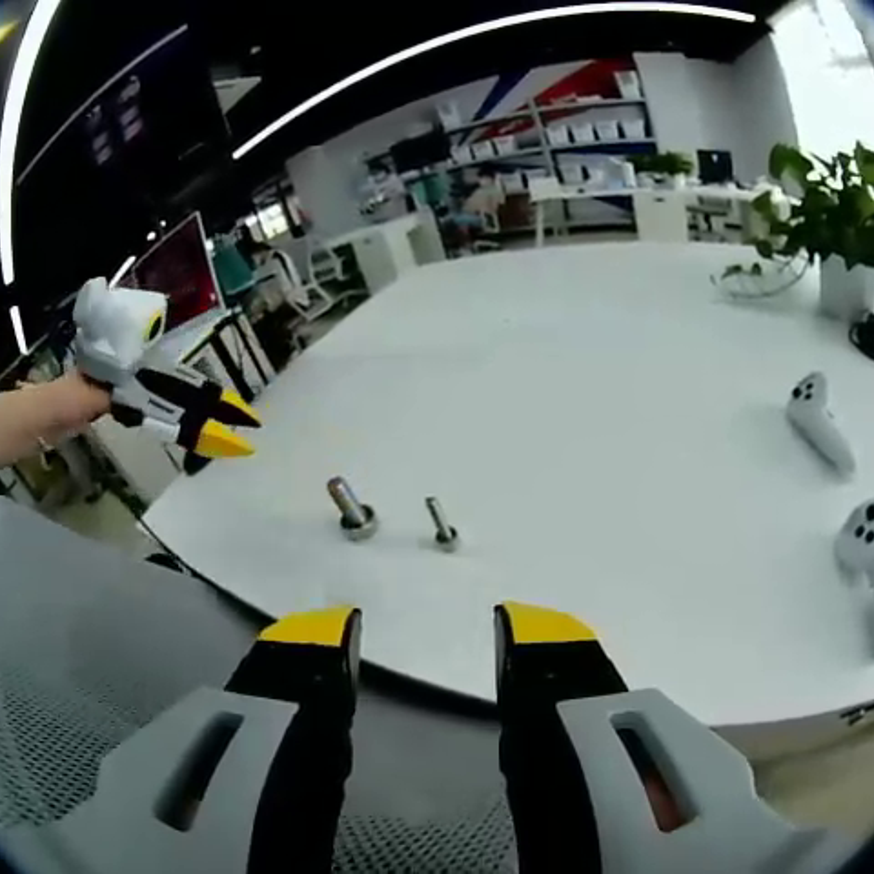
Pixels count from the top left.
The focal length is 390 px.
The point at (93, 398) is 244 mm above the tabletop.
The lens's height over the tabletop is 271 mm.
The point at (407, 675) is 0 mm above the tabletop.
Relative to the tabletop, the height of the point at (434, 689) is 0 mm.
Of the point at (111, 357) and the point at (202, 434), the point at (111, 357) is higher.
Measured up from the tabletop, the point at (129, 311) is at 285 mm.
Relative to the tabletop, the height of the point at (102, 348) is 274 mm.
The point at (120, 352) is 261 mm above the tabletop.
